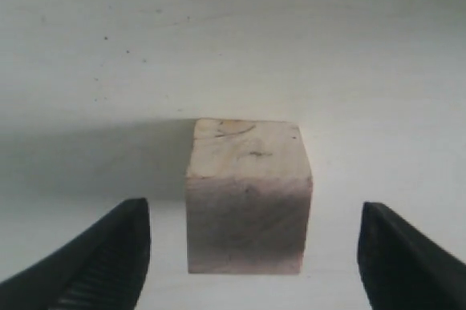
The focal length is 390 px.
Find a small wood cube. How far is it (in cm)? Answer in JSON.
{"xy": [249, 192], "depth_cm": 11.7}
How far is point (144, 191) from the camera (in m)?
0.163
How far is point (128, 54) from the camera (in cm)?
13.9
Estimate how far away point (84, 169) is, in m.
0.157
